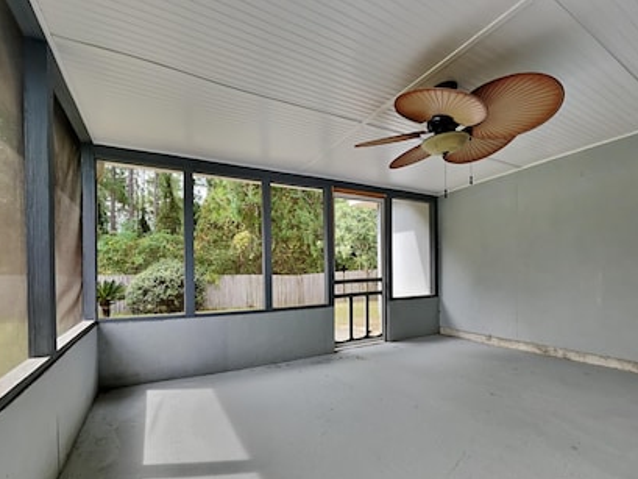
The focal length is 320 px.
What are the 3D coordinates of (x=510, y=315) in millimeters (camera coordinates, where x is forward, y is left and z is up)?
(5003, -2893, -1180)

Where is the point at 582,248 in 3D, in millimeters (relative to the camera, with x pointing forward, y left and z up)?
(4259, -3323, -137)

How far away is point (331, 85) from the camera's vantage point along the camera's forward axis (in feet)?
8.36

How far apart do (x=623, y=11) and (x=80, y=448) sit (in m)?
4.37

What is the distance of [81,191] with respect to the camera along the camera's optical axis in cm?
325

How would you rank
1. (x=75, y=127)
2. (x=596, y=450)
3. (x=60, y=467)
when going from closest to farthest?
(x=60, y=467) → (x=596, y=450) → (x=75, y=127)

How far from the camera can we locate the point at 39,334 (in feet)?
5.86

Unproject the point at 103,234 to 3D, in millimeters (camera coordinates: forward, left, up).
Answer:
(4041, 2768, 48)

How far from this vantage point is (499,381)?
3.58 metres

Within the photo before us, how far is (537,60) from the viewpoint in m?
2.36

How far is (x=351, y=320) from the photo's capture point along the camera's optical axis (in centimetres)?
541

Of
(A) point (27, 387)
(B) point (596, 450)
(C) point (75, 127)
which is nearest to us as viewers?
(A) point (27, 387)

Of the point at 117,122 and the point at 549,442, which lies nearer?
the point at 549,442

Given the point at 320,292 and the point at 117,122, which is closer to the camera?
the point at 117,122

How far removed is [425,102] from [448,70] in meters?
0.72

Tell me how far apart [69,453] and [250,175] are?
3289mm

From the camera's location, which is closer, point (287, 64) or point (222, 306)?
point (287, 64)

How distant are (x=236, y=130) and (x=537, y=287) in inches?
178

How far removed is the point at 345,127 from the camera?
327cm

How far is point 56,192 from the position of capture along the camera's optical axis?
2.34 metres

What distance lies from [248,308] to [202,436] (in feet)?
7.24

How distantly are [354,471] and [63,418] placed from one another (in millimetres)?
1927

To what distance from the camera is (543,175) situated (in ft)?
15.3
